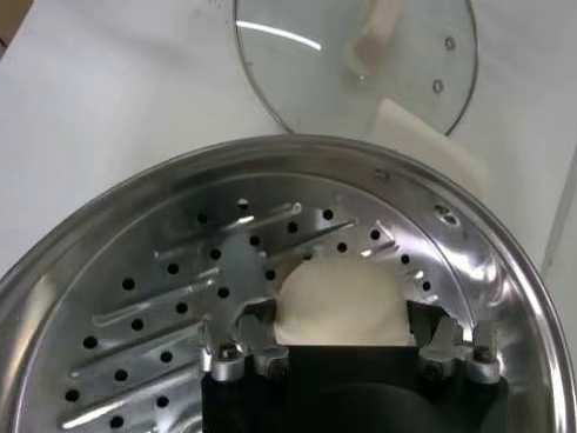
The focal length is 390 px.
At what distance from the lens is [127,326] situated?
0.723 ft

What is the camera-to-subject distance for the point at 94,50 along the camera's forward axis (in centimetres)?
36.7

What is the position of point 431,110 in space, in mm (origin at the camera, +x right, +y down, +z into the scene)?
(164, -121, 425)

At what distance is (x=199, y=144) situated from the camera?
0.38m

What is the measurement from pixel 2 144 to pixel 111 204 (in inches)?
10.47

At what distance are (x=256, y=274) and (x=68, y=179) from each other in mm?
223

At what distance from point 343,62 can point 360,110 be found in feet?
0.17

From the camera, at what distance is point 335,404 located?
12.8 centimetres

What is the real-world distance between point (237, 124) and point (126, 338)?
0.762 ft

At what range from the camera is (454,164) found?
8.21 inches

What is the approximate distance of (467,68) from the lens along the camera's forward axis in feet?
1.43

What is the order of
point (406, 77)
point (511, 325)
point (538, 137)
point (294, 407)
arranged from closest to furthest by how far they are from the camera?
1. point (294, 407)
2. point (511, 325)
3. point (406, 77)
4. point (538, 137)

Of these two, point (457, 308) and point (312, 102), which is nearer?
point (457, 308)

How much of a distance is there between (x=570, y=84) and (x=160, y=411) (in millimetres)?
581

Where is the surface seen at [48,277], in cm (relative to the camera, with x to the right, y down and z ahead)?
(-10.2, 2.6, 17.4)

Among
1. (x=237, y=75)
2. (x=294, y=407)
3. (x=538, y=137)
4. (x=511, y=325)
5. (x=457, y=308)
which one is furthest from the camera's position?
(x=538, y=137)

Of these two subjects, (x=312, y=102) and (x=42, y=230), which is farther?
(x=312, y=102)

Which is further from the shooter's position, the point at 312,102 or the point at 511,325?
the point at 312,102

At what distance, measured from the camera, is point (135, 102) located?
1.216 ft

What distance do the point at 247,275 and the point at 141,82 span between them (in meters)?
0.24

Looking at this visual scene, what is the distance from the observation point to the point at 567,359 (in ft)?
0.63

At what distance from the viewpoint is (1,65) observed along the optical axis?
353 millimetres

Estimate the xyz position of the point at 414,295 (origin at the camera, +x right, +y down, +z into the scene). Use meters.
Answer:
(0.087, 0.054, 0.257)
